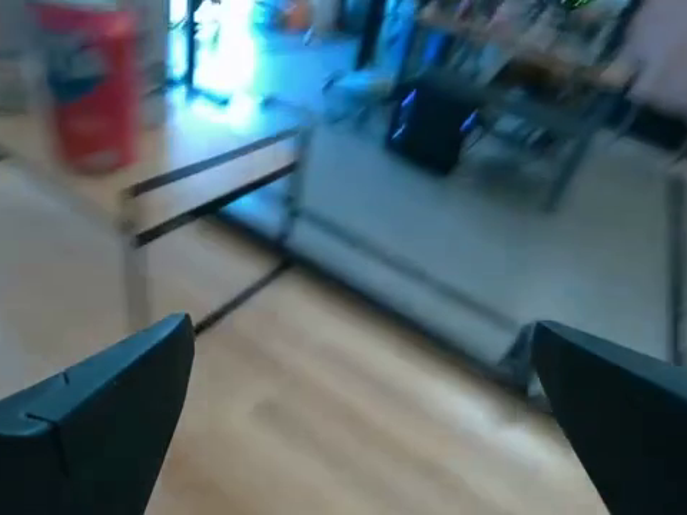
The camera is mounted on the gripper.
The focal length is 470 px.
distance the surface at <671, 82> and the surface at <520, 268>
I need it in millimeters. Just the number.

1756

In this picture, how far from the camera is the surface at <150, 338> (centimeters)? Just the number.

8.7

